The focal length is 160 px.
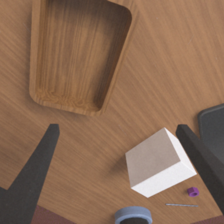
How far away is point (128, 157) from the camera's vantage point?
0.878 ft

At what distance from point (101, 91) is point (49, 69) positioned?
0.067m

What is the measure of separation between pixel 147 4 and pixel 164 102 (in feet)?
0.388

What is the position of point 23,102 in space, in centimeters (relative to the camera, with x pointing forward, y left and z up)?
(21.2, 11.9, 1.3)

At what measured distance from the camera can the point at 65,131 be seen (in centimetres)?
24.5

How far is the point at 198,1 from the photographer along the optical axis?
161 millimetres

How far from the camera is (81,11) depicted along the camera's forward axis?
6.11 inches

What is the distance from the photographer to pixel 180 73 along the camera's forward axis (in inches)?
7.96

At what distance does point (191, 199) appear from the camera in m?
0.382

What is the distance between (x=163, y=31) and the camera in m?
0.174

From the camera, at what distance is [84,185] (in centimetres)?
33.1

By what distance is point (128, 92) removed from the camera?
21.3 cm

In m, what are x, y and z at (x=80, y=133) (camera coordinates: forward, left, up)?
(0.249, 0.049, -0.033)

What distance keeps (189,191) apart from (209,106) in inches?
8.20

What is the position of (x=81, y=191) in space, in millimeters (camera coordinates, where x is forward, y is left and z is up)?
(343, 65, -168)

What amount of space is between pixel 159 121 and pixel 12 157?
253 millimetres

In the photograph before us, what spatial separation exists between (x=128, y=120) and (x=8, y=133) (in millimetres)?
185

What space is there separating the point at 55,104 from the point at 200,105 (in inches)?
7.55
